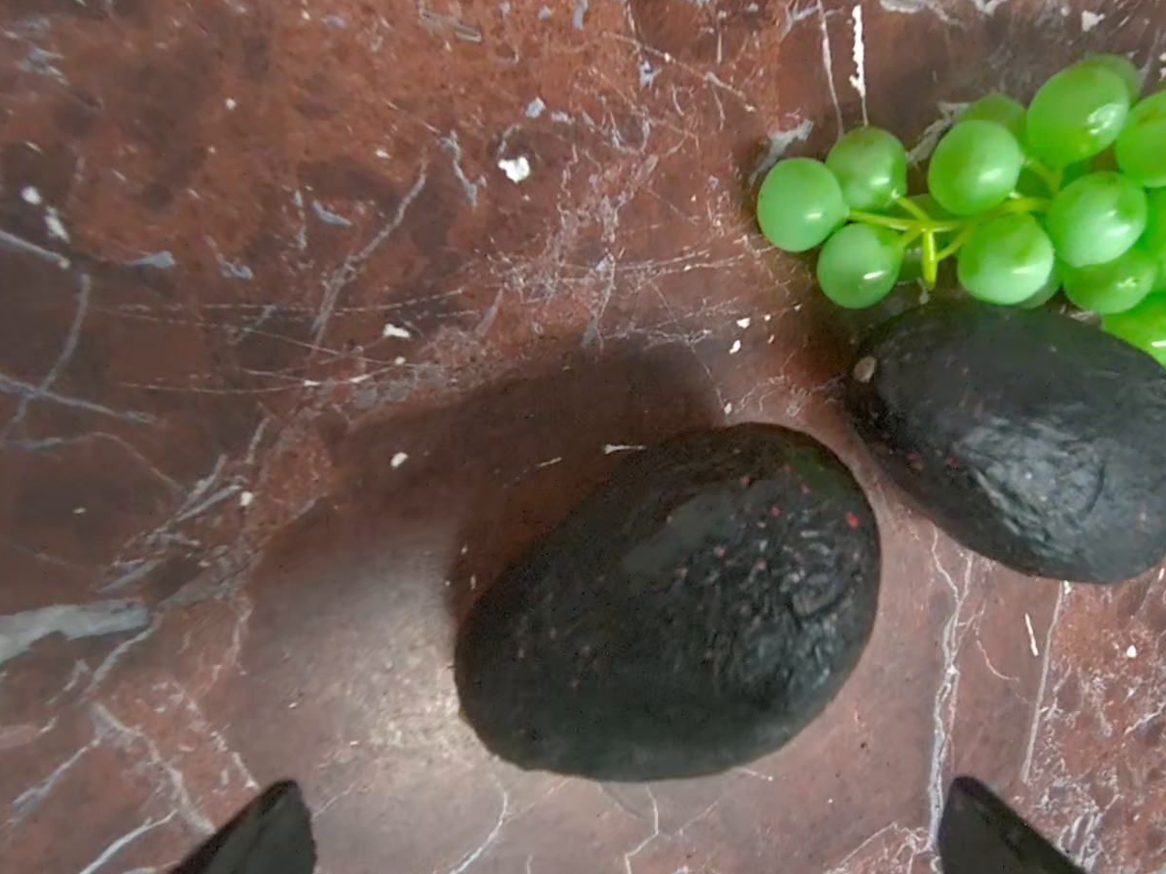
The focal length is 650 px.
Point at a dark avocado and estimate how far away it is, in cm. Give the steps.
Pixel: (669, 635)
Opposite edges: (526, 767), (848, 471)
Size in the image = √((848 − 526)² + (767 − 471)²) = 437 px
Physical size ≈ 8.1 cm
Depth = focal length × physical size ÷ size in the image = 650 × 8.1 ÷ 437 = 12.0 cm
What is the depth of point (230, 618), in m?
0.14
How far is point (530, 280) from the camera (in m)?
0.15
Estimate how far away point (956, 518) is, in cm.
15.2
